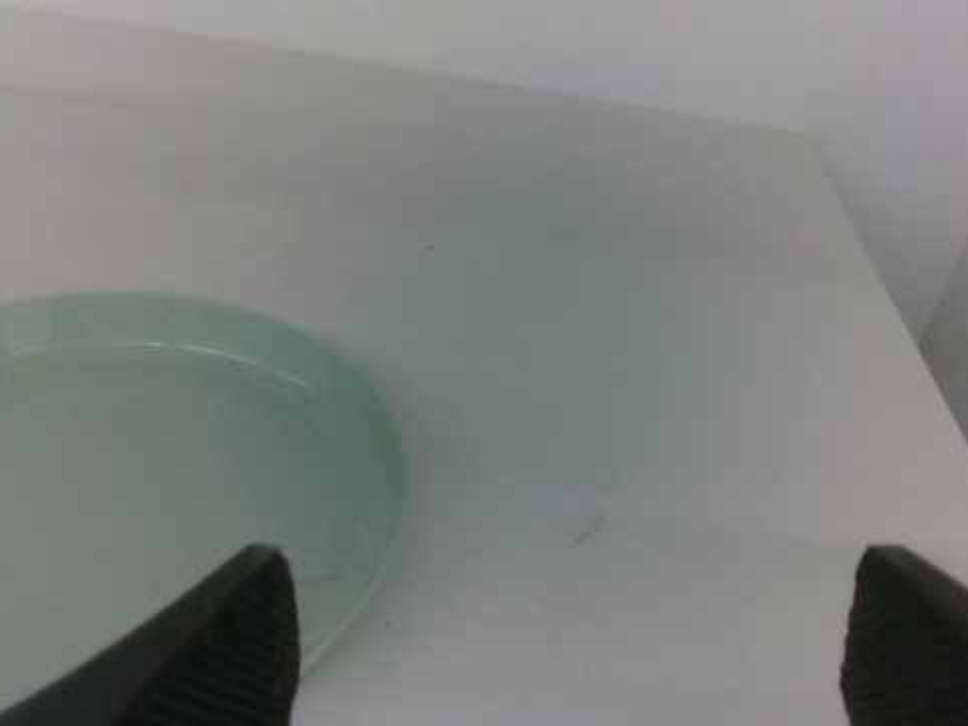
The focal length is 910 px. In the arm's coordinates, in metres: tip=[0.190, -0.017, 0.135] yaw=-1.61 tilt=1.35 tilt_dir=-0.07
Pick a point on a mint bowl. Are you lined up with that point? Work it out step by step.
Mint bowl: pixel (87, 464)
Where the gripper would land if it went straight down: below the picture
Error right in the picture ≈ -0.135 m
Error up in the picture ≈ 0.144 m
Picture right, in the arm's axes = (cos(yaw), sin(yaw)) = (cos(-1.61), sin(-1.61)) = (-0.039, -0.999)
Picture up, in the arm's axes = (-sin(yaw), cos(yaw)) = (0.999, -0.039)
Move = error right × picture right + error up × picture up = -0.135 × (-0.039, -0.999) + 0.144 × (0.999, -0.039) = (0.149, 0.129) m
New position = tip + move = (0.190, -0.017) + (0.149, 0.129) = (0.339, 0.112) m
Distance to move = √(0.149² + 0.129²) = 0.197 m
Lined up (within 0.02 m)? 0.197 ≥ 0.02, so no
